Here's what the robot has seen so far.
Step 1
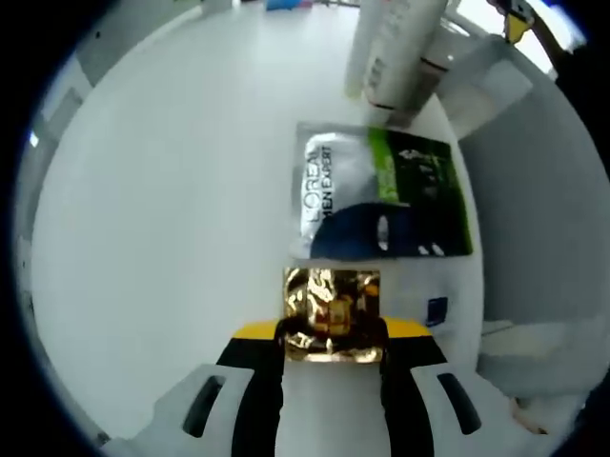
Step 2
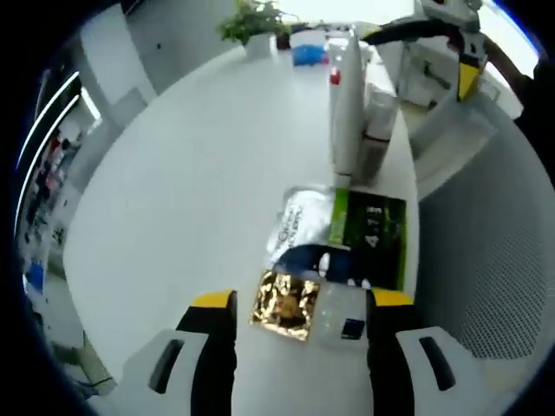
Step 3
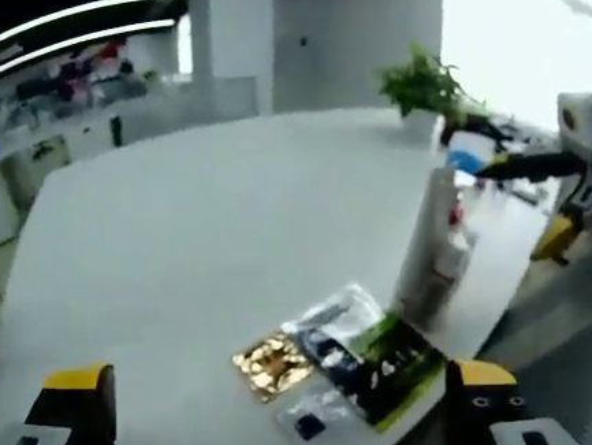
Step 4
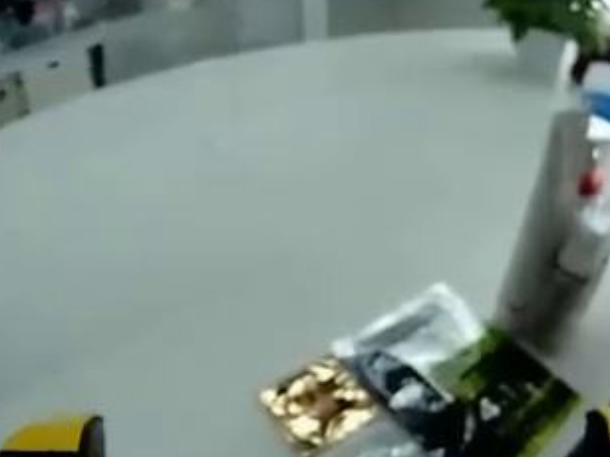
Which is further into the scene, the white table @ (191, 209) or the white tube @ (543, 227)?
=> white table
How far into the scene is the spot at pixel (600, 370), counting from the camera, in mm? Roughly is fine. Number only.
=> 259
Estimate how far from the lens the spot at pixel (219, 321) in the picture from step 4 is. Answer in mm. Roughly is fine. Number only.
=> 337
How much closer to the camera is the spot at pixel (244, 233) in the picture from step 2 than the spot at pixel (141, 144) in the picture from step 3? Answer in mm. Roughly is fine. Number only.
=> 736
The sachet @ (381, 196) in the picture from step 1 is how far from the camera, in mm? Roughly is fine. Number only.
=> 147
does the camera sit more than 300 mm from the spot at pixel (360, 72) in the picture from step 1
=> No
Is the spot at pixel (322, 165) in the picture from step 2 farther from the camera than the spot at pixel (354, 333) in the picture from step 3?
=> No
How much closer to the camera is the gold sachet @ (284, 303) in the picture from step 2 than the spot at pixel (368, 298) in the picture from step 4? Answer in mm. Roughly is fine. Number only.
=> 174
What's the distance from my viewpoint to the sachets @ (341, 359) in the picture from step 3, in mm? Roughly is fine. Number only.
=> 270
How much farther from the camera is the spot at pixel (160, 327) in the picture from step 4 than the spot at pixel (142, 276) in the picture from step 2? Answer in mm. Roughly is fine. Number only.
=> 132
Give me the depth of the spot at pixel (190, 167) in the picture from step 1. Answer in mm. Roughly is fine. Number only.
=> 141
